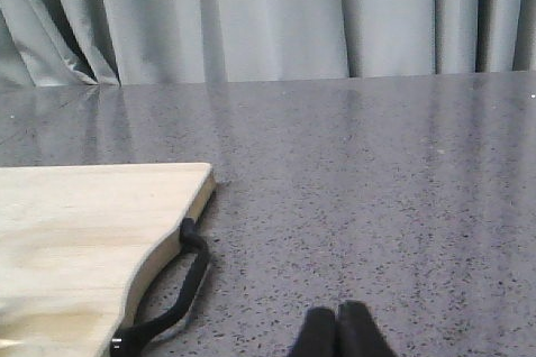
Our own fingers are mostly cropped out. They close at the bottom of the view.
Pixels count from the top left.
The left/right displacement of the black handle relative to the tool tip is 87 mm left.
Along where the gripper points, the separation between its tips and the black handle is 96 mm.
